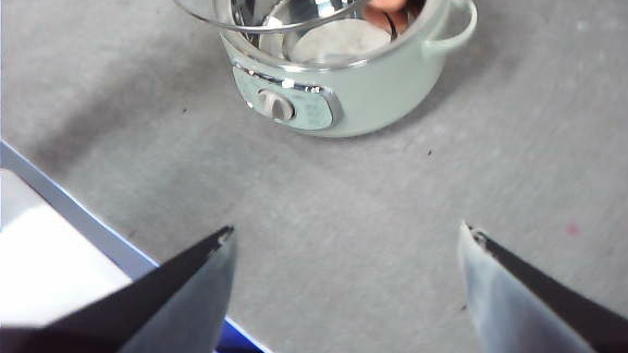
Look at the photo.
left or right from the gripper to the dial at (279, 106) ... Left.
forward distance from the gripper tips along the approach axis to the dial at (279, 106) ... 33.5 cm.
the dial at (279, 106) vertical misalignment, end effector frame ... 6.4 cm down.
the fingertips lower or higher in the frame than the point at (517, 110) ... Lower.
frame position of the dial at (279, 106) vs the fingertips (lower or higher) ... Higher.
